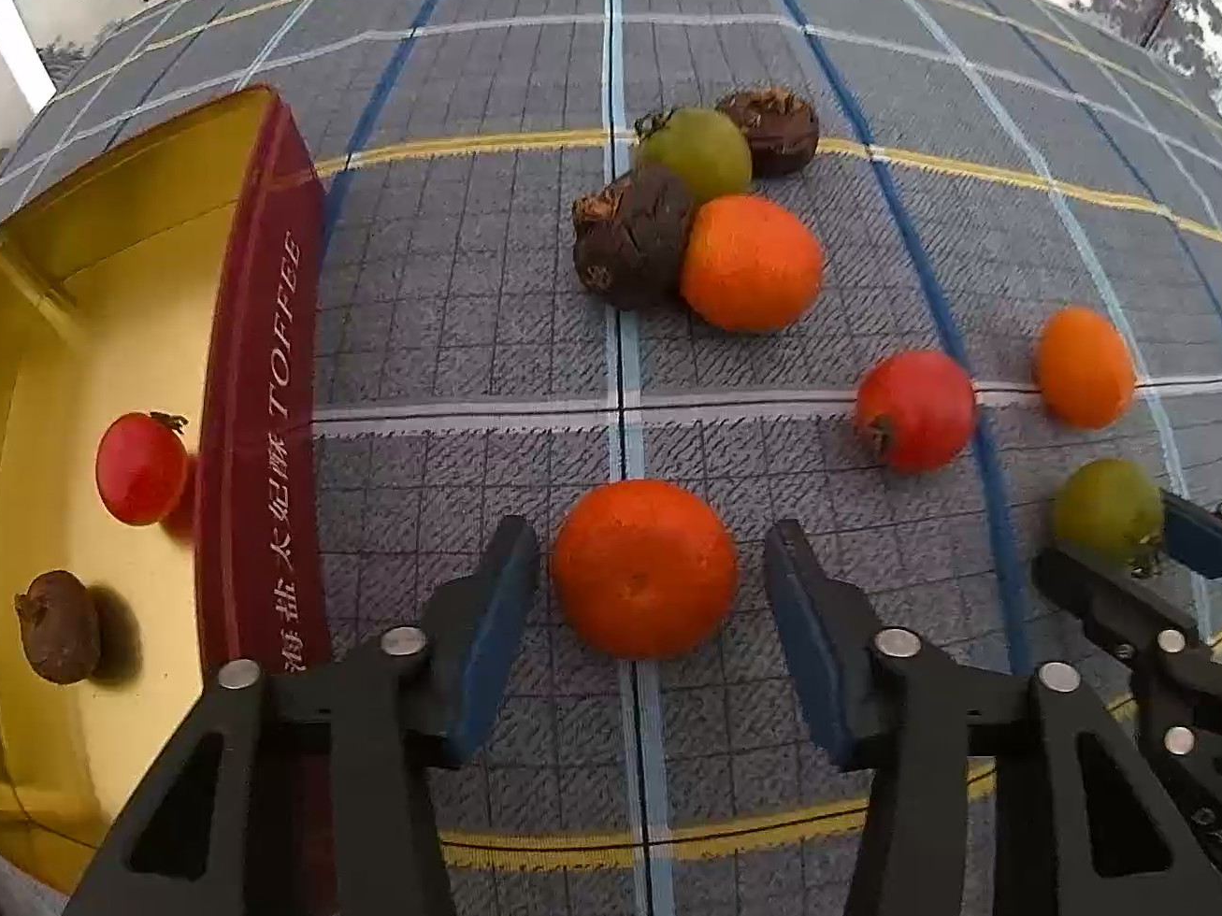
Determine the physical width of the orange. (Unit: metres)
roughly 0.038 m
Which is closer to the camera if you compare the orange and the green fruit?
the orange
Depth to the grey checked cloth, please. (Unit: metres)
roughly 0.168 m
